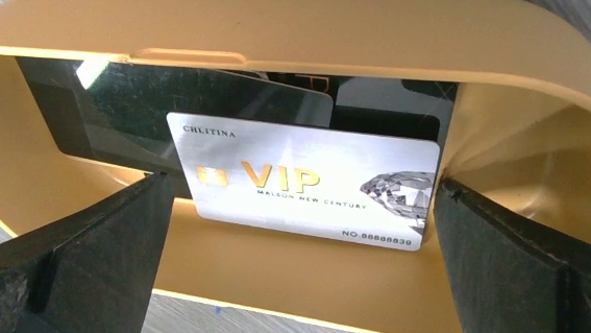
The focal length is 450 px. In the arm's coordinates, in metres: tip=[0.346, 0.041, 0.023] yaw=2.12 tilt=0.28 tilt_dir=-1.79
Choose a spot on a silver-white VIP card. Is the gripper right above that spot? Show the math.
Silver-white VIP card: at (325, 183)
Where the gripper would land: (300, 185)
Error right in the picture ≈ 0.009 m
Error up in the picture ≈ 0.004 m
Picture right, in the arm's axes = (cos(yaw), sin(yaw)) = (cos(2.12), sin(2.12)) = (-0.522, 0.853)
Picture up, in the arm's axes = (-sin(yaw), cos(yaw)) = (-0.853, -0.522)
Move = error right × picture right + error up × picture up = 0.009 × (-0.522, 0.853) + 0.004 × (-0.853, -0.522) = (-0.008, 0.006) m
New position = tip + move = (0.346, 0.041) + (-0.008, 0.006) = (0.338, 0.047) m
Distance to move = √((-0.008)² + 0.006²) = 0.010 m
Lined up (within 0.02 m)? 0.010 < 0.02, so yes
